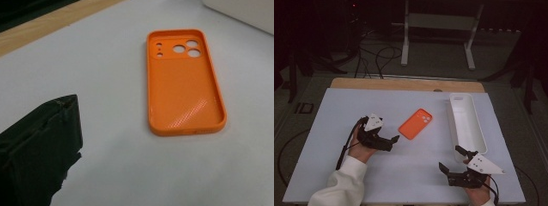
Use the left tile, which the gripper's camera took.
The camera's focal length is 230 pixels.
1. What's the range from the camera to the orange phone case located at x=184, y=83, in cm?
The camera is 25.0 cm from the orange phone case located at x=184, y=83.
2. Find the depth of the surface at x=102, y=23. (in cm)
34.9 cm, roughly.
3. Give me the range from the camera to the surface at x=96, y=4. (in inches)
16.4 in or so.
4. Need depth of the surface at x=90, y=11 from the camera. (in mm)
Estimated at 400 mm.
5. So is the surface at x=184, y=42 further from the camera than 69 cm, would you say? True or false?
False.
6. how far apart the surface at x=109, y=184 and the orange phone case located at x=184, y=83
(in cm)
It comes to 12.9 cm.
